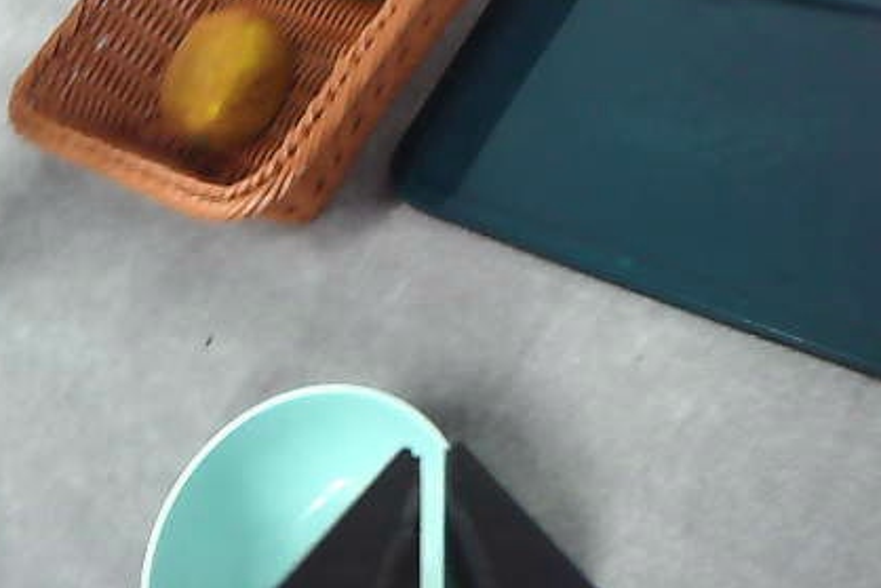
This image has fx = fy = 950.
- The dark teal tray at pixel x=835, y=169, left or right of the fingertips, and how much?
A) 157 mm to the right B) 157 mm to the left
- A
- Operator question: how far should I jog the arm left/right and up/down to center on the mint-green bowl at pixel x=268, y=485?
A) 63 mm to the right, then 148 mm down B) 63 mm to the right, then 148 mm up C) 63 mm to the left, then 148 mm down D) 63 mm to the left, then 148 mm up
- C
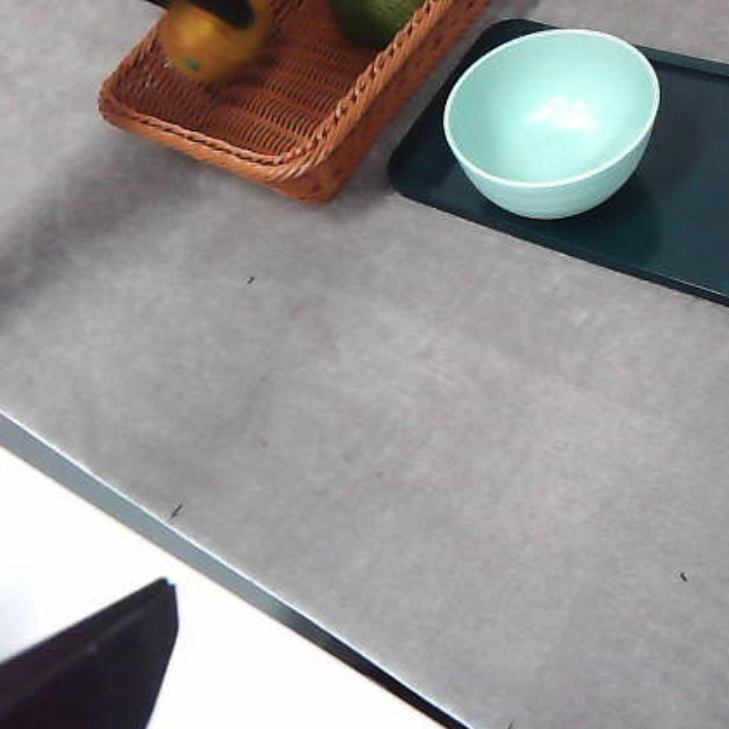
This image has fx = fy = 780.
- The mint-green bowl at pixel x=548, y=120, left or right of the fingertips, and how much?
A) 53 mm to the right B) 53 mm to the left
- A
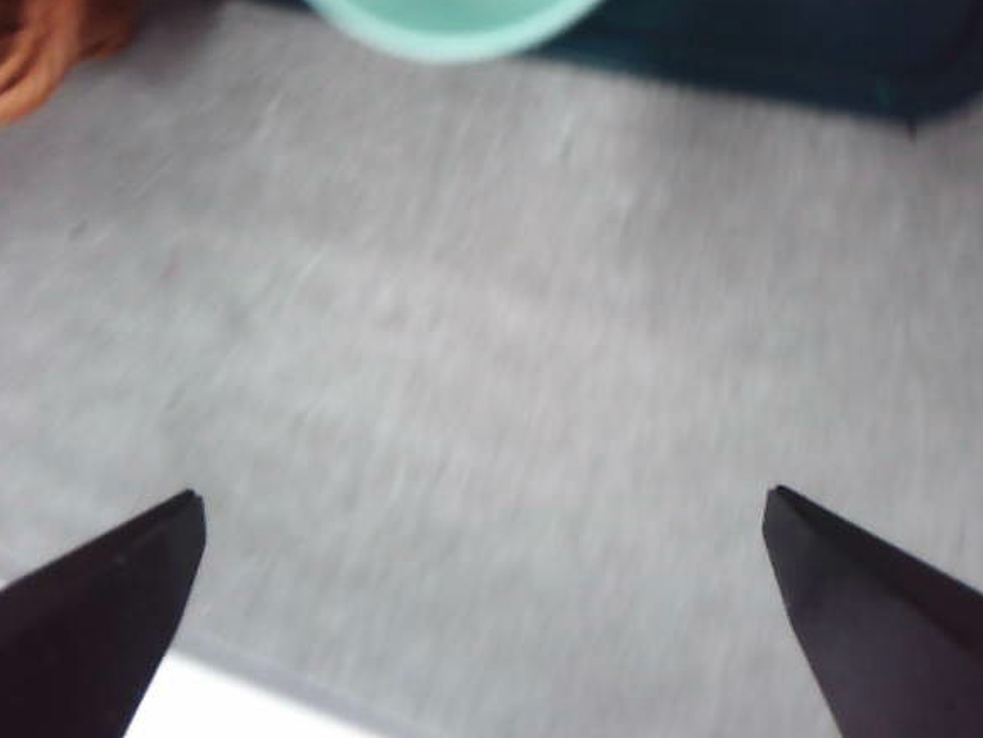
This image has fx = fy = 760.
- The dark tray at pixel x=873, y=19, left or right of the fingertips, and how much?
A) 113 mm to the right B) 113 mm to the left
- A
